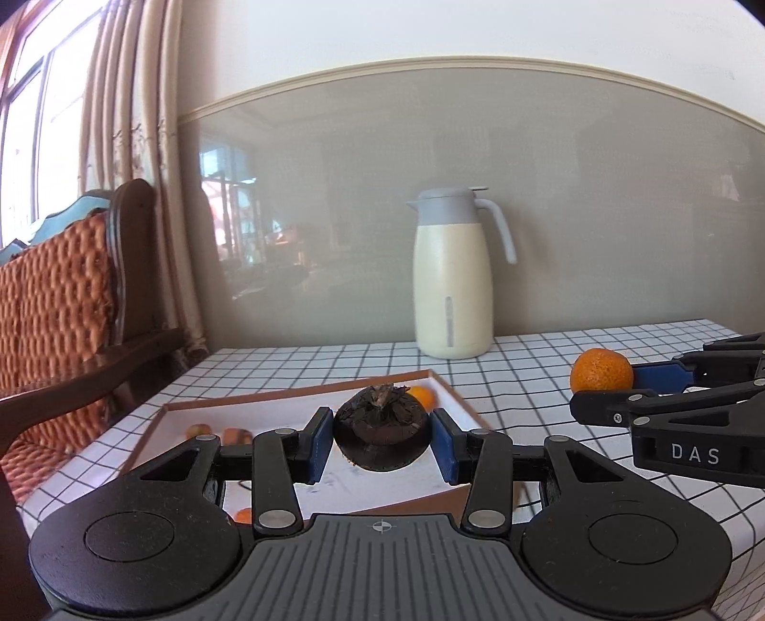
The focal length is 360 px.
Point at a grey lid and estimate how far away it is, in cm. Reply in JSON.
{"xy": [448, 208], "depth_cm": 52.5}
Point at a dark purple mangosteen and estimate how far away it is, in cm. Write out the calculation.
Location: (381, 428)
Edges: (346, 458), (418, 401)
Size in pixels = sqrt((418 - 346)^2 + (458 - 401)^2) = 92 px
Physical size: about 3.8 cm
Distance from the camera = focal length * physical size / size in pixels = 360 * 3.8 / 92 = 14.9 cm
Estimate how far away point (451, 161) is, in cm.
62.6
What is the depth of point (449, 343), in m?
0.565
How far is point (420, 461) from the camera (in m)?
0.327
